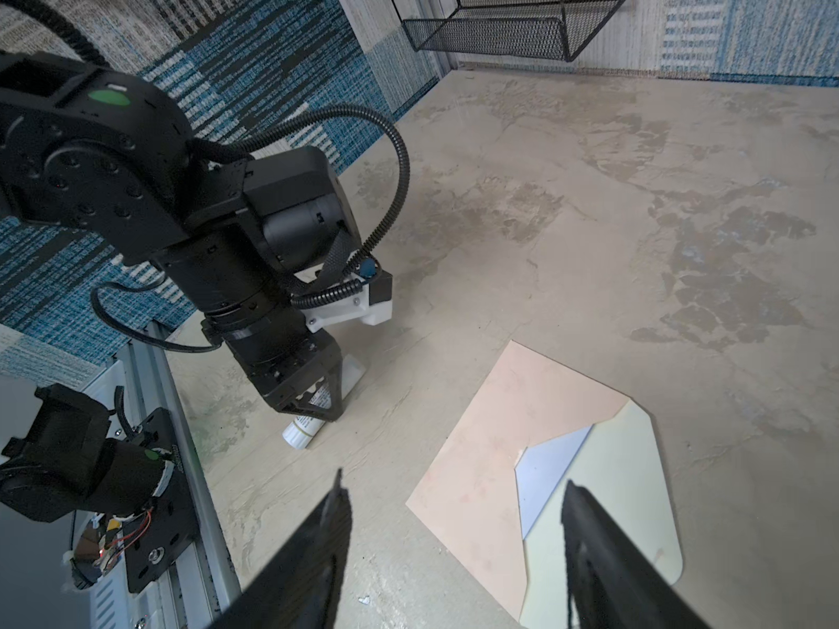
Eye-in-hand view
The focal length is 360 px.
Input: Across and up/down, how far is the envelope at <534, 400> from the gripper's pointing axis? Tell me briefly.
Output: Go 2.7 inches right and 4.3 inches down.
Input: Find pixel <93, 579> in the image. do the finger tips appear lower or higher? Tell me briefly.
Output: In the image, the finger tips appear higher than pixel <93, 579>.
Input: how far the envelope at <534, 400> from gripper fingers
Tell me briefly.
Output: approx 8.4 inches
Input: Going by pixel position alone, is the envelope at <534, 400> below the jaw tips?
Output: No.
